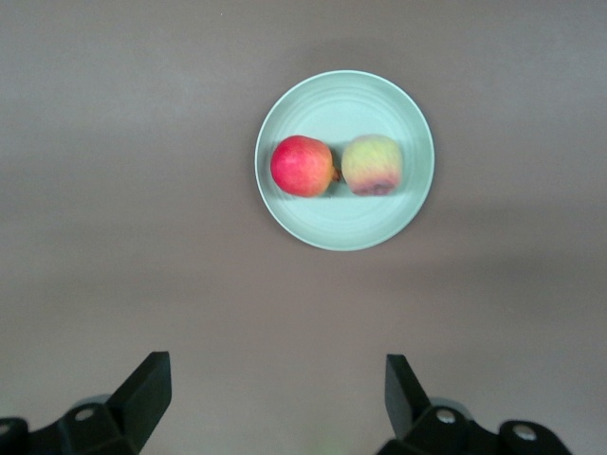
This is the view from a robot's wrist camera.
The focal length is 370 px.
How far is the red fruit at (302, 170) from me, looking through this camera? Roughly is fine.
16 in
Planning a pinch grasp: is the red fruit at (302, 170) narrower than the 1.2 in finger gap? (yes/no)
no
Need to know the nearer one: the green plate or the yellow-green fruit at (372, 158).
the yellow-green fruit
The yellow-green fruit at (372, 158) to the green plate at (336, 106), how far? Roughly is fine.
4 in
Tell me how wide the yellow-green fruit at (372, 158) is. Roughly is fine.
3 in
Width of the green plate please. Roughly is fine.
9 in
